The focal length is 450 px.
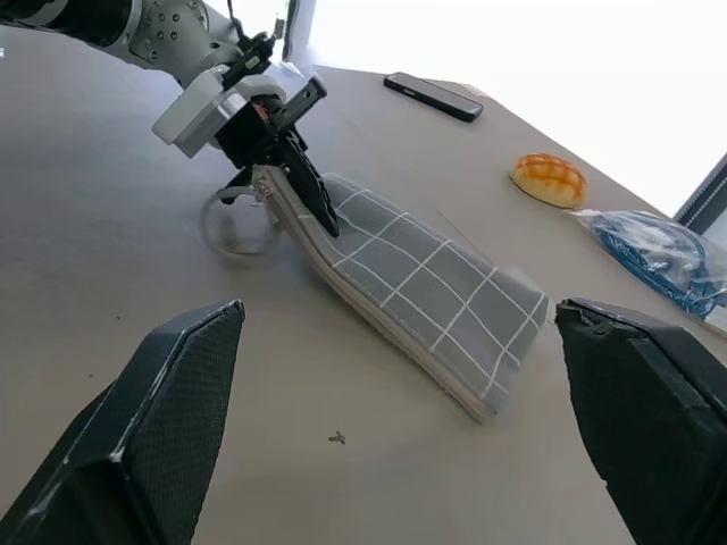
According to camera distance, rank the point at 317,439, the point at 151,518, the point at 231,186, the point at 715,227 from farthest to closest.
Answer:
the point at 715,227 > the point at 231,186 > the point at 317,439 > the point at 151,518

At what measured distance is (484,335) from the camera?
0.306 meters

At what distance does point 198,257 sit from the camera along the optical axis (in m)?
0.314

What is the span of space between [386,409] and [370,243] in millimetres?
123

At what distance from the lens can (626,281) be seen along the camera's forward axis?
0.482m

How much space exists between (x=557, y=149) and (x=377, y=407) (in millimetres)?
667

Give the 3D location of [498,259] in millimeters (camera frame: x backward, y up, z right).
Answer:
(-435, 12, 136)

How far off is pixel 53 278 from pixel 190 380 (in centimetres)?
24.4

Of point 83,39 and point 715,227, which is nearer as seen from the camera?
point 83,39

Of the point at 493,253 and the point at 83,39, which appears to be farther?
the point at 493,253

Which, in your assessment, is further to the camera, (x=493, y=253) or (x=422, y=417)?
(x=493, y=253)

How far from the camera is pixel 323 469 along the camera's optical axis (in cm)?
22.0

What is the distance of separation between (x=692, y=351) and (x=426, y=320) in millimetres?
225

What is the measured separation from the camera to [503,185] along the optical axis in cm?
58.6

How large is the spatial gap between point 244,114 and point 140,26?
0.301 feet

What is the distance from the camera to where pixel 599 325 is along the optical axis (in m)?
0.085

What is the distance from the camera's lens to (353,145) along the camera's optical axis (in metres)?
0.544

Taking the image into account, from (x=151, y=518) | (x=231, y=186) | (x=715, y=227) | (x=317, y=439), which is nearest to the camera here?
(x=151, y=518)

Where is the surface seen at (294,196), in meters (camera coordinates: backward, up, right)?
(-0.306, 0.051, -0.043)

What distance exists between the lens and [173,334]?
7.6cm

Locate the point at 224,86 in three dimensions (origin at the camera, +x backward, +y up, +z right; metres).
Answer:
(-0.264, 0.110, -0.079)

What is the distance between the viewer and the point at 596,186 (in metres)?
0.675

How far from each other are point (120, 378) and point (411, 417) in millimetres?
216
